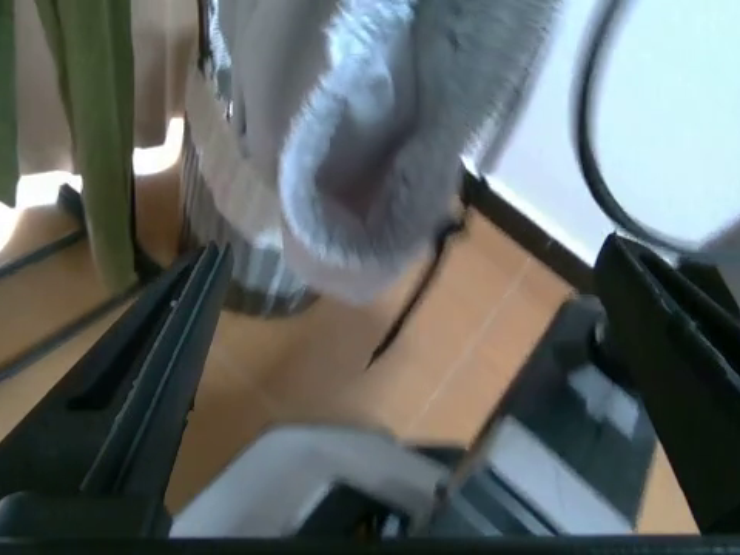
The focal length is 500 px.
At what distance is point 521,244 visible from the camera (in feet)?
4.536

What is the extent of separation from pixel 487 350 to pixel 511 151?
53.0 cm

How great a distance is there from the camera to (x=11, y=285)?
841mm

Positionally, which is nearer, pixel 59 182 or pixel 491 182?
pixel 59 182

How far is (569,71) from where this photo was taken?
1.113m

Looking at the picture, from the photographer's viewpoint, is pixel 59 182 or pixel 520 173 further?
pixel 520 173

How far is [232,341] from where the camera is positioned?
929mm

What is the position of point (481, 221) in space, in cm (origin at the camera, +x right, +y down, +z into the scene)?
(30.2, -15.6, 137.8)

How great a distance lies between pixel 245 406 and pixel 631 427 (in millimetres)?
612

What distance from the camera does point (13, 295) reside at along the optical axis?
0.833 meters

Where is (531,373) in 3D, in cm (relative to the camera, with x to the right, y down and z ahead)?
(15.6, 9.3, 49.0)

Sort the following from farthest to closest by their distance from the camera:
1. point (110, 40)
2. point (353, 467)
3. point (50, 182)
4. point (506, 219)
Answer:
point (506, 219) → point (50, 182) → point (353, 467) → point (110, 40)

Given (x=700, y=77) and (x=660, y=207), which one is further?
(x=660, y=207)

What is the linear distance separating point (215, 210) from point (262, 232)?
0.103 m

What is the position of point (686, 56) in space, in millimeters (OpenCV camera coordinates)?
(626, -439, 989)

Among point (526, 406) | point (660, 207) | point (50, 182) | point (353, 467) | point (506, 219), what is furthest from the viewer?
point (506, 219)

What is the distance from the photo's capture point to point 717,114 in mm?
1020

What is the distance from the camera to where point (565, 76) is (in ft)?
3.689

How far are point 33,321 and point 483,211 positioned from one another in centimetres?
105.9

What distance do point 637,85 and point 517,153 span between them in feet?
1.027

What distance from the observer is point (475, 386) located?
1.064 meters

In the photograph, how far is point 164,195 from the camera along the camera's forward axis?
1.048 meters

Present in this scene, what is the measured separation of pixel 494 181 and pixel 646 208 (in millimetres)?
384
